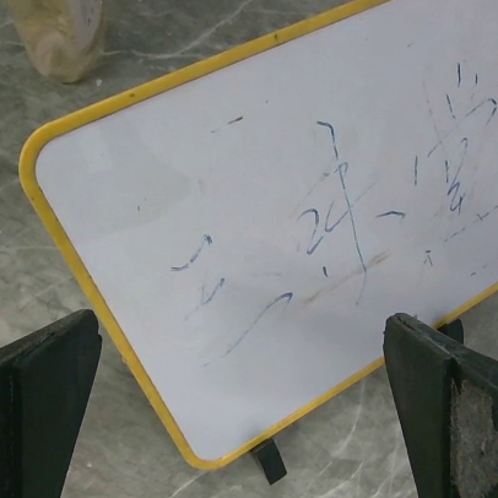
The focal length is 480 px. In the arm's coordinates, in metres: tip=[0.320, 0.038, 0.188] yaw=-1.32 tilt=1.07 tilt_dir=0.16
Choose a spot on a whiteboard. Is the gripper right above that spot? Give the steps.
Whiteboard: pixel (324, 217)
Where the gripper would land: (220, 332)
Gap right in the picture ≈ 0.054 m
Gap up in the picture ≈ 0.061 m
Picture right, in the arm's axes = (cos(yaw), sin(yaw)) = (cos(-1.32), sin(-1.32)) = (0.248, -0.969)
Picture up, in the arm's axes = (-sin(yaw), cos(yaw)) = (0.969, 0.248)
Move = gap right × picture right + gap up × picture up = 0.054 × (0.248, -0.969) + 0.061 × (0.969, 0.248) = (0.073, -0.037) m
New position = tip + move = (0.320, 0.038) + (0.073, -0.037) = (0.393, 0.001) m
Distance to move = √(0.073² + (-0.037)²) = 0.082 m
Lined up (within 0.02 m)? 0.082 ≥ 0.02, so no
